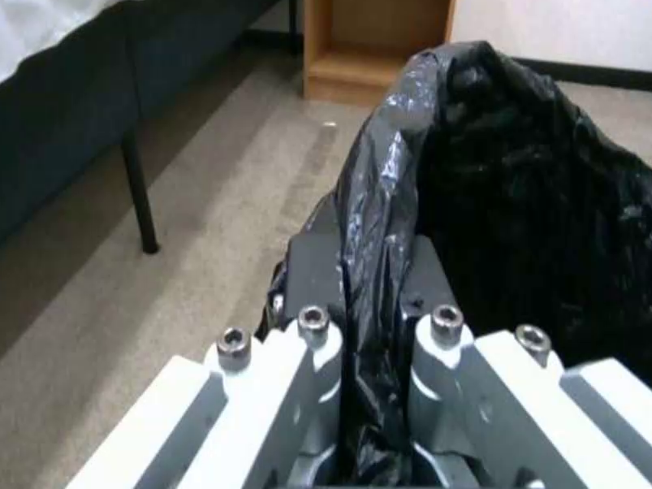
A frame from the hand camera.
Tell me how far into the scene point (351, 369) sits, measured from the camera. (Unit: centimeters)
Somewhere near 9.6 centimeters.
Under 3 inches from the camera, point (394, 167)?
No.
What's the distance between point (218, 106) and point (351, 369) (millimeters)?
Roughly 1133 millimeters in a straight line.
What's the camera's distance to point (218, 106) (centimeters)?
I'd say 113.4 centimeters.
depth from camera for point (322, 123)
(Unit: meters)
The depth is 1.074 meters.
